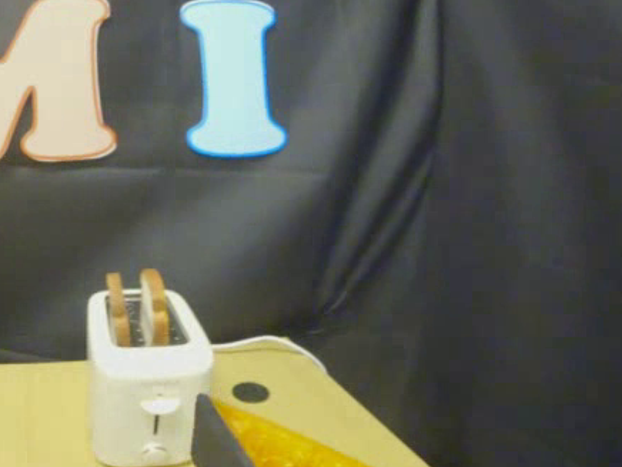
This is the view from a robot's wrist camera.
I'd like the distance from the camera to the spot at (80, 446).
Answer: 44.3 centimetres.
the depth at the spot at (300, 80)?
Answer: 80.9 centimetres.
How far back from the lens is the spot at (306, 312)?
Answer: 88.7 centimetres.
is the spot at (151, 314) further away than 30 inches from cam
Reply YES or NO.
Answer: NO.
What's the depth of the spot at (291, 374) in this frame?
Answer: 68.9 centimetres.
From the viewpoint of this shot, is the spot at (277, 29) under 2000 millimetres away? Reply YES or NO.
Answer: YES.
